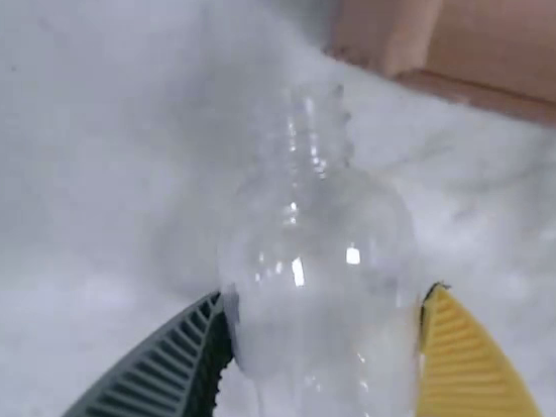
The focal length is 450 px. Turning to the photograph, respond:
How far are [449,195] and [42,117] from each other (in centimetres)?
10.8

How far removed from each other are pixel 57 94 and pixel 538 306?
14.7cm

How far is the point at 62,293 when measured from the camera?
131 mm

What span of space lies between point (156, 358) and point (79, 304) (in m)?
0.050

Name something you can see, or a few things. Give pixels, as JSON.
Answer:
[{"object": "uncapped bottle", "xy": [319, 261]}]

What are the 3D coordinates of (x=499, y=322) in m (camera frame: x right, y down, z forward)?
(0.067, 0.035, 0.141)

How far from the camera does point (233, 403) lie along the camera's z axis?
150mm

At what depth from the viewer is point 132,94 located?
0.111 meters

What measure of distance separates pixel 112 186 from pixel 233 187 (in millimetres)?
32

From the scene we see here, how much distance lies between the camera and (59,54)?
0.107 metres

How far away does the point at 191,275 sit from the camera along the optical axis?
0.130 meters

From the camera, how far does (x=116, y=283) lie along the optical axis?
0.428 feet

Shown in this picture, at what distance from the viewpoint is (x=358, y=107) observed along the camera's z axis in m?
0.115

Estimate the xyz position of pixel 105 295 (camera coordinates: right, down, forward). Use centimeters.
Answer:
(-5.0, 2.5, 13.2)

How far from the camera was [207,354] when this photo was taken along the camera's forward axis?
0.102 m
